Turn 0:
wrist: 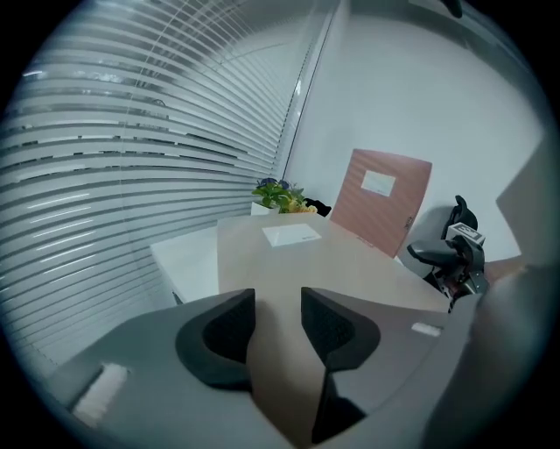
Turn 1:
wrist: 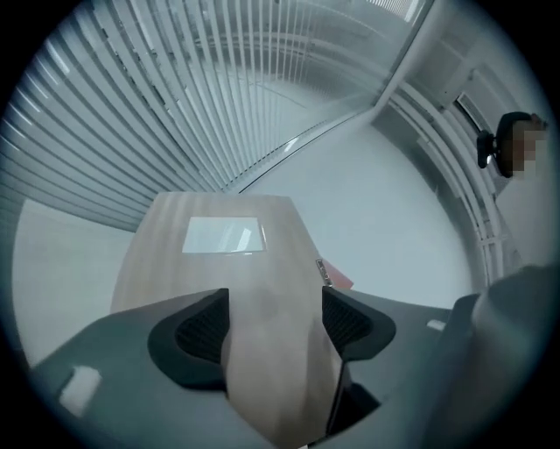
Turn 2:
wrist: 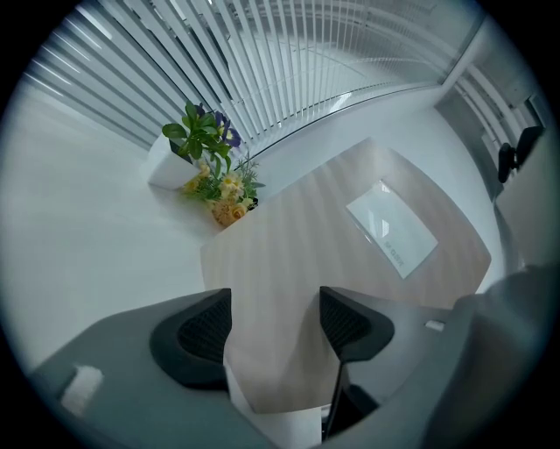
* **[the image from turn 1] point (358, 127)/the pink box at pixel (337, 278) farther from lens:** Point (358, 127).
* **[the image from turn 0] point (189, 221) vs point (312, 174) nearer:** Point (189, 221).
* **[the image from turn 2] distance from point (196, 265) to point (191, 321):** 12.9 centimetres.
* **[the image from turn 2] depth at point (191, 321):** 4.7 centimetres.
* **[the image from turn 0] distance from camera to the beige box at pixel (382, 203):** 30.1 centimetres.
